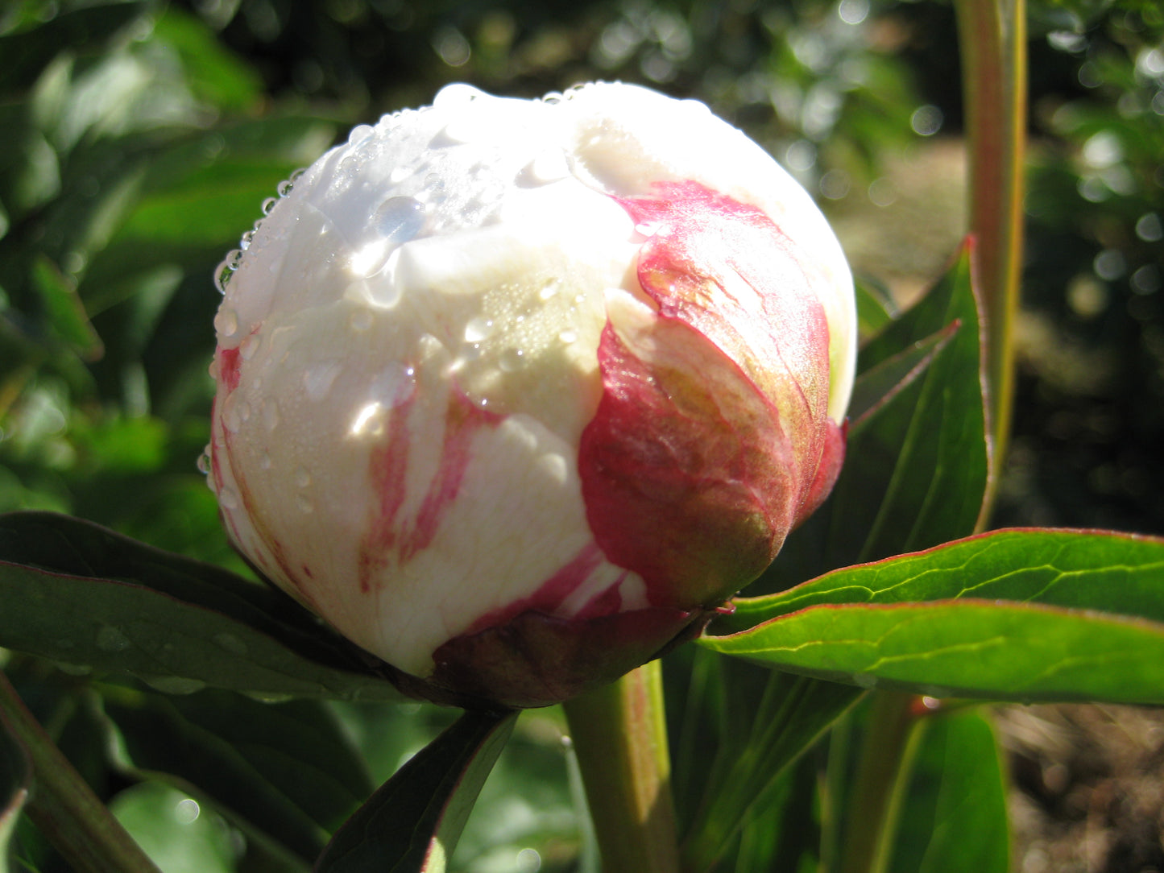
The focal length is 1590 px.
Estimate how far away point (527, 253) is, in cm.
8.1
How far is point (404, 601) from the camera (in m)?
0.083
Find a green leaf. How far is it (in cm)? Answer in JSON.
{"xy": [905, 442], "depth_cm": 11.4}
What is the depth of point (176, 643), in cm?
9.1
